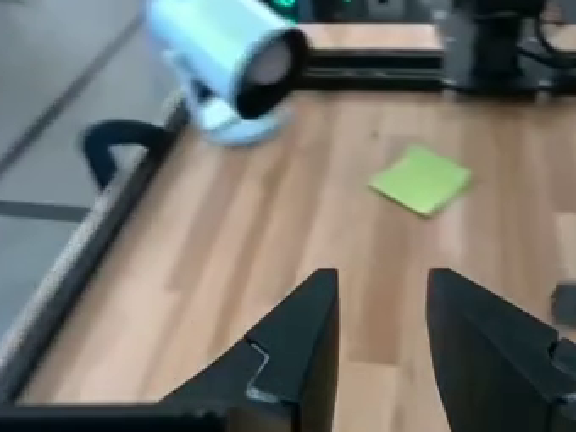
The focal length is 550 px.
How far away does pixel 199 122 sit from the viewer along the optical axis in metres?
0.640

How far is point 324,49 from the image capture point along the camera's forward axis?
28.74 inches

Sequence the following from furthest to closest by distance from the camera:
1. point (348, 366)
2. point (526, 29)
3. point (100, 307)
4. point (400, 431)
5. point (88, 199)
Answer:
1. point (88, 199)
2. point (526, 29)
3. point (100, 307)
4. point (348, 366)
5. point (400, 431)

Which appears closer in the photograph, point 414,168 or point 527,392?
point 527,392

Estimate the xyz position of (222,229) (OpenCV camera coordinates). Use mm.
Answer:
(-61, 13, 539)

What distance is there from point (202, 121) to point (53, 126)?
204.6cm

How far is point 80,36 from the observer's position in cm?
307.1

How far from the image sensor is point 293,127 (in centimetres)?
64.7

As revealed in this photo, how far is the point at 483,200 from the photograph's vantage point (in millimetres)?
515

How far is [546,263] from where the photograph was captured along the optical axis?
450 mm

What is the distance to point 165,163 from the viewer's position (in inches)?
24.81

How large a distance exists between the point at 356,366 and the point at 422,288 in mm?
90

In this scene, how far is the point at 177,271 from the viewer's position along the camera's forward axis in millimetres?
507

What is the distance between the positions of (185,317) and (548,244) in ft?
1.044

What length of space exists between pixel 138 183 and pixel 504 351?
560mm

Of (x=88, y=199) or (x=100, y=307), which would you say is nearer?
(x=100, y=307)

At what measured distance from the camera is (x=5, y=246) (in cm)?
193.2

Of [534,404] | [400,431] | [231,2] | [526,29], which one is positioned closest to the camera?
[534,404]

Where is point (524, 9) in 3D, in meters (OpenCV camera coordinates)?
(0.262, -0.230, 0.578)

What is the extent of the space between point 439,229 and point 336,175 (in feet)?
0.423

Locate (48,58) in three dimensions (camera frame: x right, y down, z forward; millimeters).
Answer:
(-1223, -812, 2916)

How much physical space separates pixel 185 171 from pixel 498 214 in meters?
0.332

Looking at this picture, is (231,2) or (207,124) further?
(207,124)
